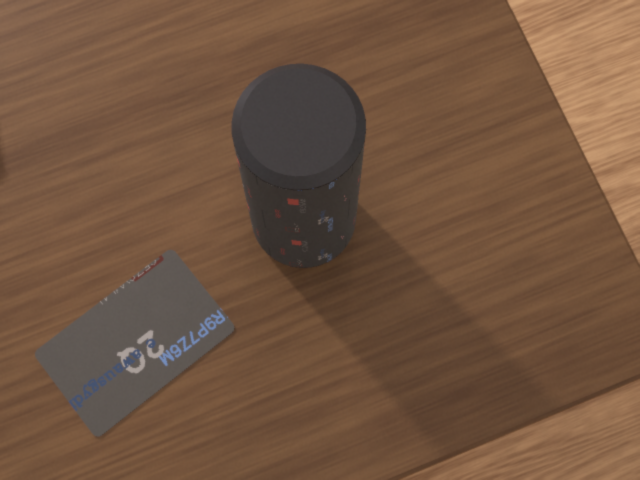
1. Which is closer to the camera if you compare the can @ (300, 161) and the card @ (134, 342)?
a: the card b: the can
b
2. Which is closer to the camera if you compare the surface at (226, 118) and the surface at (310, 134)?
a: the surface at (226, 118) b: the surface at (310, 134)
b
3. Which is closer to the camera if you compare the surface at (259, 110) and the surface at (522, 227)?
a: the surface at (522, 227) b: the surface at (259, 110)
b
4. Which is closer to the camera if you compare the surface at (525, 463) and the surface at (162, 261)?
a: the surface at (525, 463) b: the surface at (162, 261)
b
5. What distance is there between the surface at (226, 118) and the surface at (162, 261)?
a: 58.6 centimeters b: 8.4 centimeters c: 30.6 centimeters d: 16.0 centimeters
b
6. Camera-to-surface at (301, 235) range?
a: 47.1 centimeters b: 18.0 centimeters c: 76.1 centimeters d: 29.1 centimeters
a
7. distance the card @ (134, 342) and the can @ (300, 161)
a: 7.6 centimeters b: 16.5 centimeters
b
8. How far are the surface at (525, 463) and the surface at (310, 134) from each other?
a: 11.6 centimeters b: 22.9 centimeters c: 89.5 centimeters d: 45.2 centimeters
c
